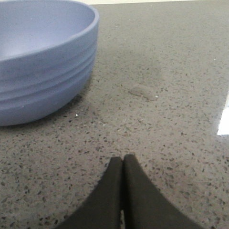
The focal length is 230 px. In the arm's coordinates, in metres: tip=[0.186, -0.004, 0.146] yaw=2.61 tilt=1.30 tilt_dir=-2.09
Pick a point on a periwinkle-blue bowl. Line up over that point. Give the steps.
Periwinkle-blue bowl: pixel (26, 62)
Where the gripper would land: (129, 207)
Offset right in the image ≈ -0.051 m
Offset up in the image ≈ 0.045 m
Image right, in the arm's axes = (cos(yaw), sin(yaw)) = (cos(2.61), sin(2.61)) = (-0.862, 0.507)
Image up, in the arm's axes = (-sin(yaw), cos(yaw)) = (-0.507, -0.862)
Move = offset right * image right + offset up * image up = -0.051 * (-0.862, 0.507) + 0.045 * (-0.507, -0.862) = (0.021, -0.065) m
Target = tip + move = (0.186, -0.004) + (0.021, -0.065) = (0.207, -0.069) m
Distance to move = sqrt(0.021^2 + (-0.065)^2) = 0.068 m
Lined up before the move (within 0.02 m)? 0.068 >= 0.02, so no
